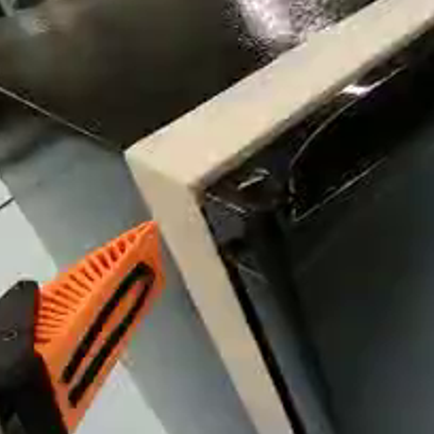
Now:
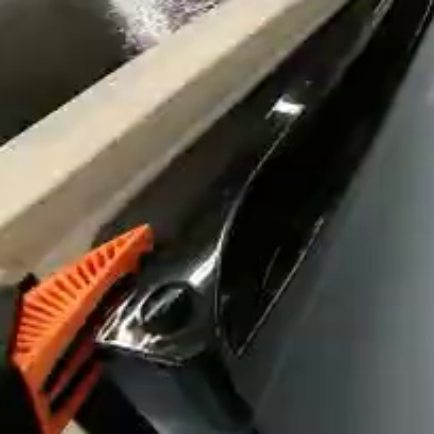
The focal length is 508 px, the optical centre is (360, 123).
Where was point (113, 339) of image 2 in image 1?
moved
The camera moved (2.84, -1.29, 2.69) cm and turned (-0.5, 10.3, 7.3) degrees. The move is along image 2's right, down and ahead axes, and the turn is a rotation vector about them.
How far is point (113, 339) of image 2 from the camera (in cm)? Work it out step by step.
In image 1: it moved, so can't triangulate
Depth ≈ 13.2 cm
